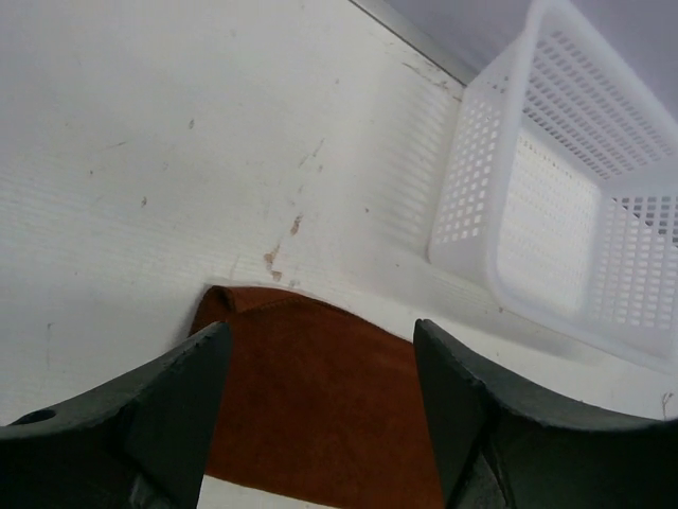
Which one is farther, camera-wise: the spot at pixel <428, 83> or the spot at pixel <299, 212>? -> spot at pixel <428, 83>
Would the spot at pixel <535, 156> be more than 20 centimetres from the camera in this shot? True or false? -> True
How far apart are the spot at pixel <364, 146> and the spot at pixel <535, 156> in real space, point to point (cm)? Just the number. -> 23.8
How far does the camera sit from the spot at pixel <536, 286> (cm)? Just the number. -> 47.4
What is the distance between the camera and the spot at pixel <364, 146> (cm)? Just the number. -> 35.5
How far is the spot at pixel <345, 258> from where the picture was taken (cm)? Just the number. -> 34.2
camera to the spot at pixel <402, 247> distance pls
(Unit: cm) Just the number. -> 37.4
